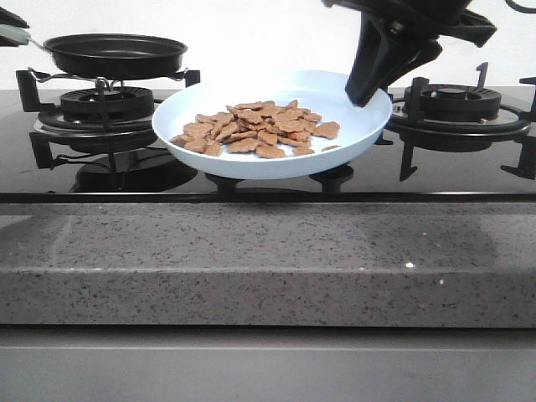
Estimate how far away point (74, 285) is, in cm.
23.8
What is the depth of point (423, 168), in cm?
50.0
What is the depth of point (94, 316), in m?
0.247
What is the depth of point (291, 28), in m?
0.744
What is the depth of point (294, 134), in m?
0.296
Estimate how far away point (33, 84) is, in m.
0.498
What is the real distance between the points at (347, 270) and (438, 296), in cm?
5.5
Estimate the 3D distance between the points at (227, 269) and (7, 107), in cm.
79.3
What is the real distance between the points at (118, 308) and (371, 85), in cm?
25.1
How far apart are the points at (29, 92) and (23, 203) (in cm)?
25.4
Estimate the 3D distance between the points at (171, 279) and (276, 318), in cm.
6.6
